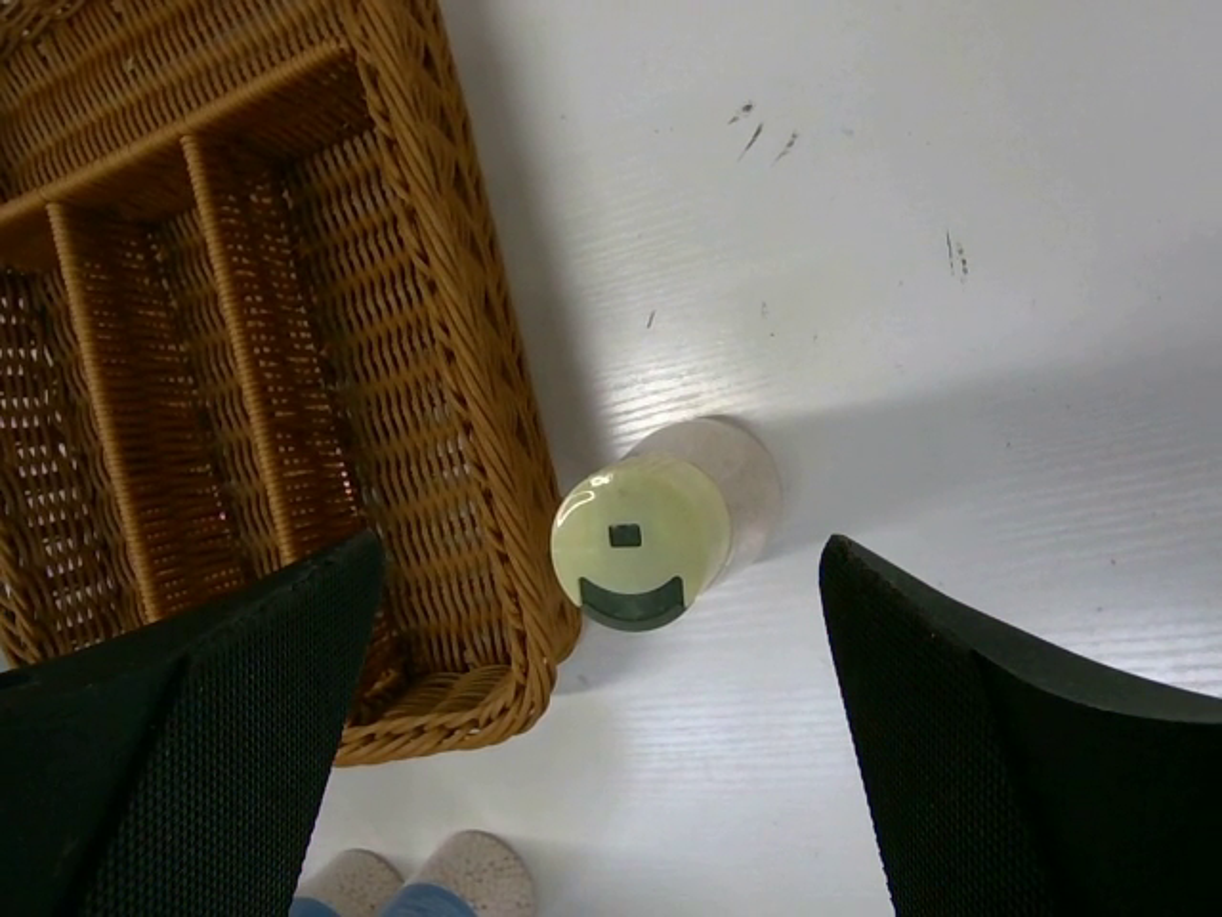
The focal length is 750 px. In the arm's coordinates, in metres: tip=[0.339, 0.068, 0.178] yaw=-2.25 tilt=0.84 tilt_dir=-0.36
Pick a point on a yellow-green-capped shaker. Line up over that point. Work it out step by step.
Yellow-green-capped shaker: pixel (640, 537)
Where the gripper would land: (680, 506)
Error right in the image ≈ -0.011 m
Error up in the image ≈ -0.009 m
Image right, in the arm's axes = (cos(yaw), sin(yaw)) = (cos(-2.25), sin(-2.25)) = (-0.628, -0.778)
Image up, in the arm's axes = (-sin(yaw), cos(yaw)) = (0.778, -0.628)
Move = error right × image right + error up × image up = -0.011 × (-0.628, -0.778) + (-0.009) × (0.778, -0.628) = (0.000, 0.014) m
Target = tip + move = (0.339, 0.068) + (0.000, 0.014) = (0.339, 0.082) m
Distance to move = √(0.000² + 0.014²) = 0.014 m
Lined up before moving (within 0.02 m)? 0.014 < 0.02, so yes
